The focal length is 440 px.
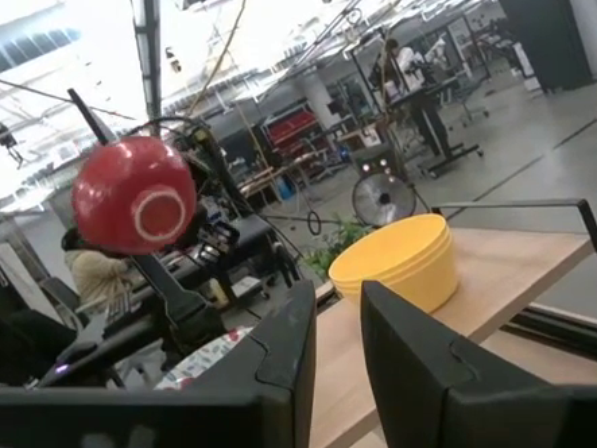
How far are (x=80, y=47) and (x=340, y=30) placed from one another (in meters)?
2.520

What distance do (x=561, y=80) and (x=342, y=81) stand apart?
2.518m

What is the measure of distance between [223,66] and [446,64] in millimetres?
2467

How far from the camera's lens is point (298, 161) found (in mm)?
4581

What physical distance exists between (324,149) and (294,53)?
1022mm

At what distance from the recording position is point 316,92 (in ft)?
14.970

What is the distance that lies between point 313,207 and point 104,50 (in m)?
2.409

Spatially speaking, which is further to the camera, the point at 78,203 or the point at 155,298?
the point at 155,298

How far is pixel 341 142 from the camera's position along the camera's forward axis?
4661mm

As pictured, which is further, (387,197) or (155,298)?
(387,197)

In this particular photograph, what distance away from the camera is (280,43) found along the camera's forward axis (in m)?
4.415

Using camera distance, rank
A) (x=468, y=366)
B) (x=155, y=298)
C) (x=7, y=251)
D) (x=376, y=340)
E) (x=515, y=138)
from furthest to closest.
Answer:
(x=515, y=138) → (x=7, y=251) → (x=155, y=298) → (x=376, y=340) → (x=468, y=366)

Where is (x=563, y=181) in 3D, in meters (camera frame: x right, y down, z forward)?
(1.902, -0.305, 3.121)

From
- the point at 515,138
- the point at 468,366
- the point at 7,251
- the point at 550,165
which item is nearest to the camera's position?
the point at 468,366

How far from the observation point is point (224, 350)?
409 millimetres

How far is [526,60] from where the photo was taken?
493.1 centimetres

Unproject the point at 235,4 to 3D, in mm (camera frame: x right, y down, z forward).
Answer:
(-623, -2153, 4248)

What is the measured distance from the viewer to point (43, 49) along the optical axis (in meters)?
3.331

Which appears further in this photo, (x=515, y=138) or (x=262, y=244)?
(x=515, y=138)

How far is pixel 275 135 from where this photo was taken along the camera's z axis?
4502 millimetres

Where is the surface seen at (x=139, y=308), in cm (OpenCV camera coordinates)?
(-47.1, 24.9, 129.0)

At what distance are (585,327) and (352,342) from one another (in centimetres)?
26.7

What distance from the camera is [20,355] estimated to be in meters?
1.333
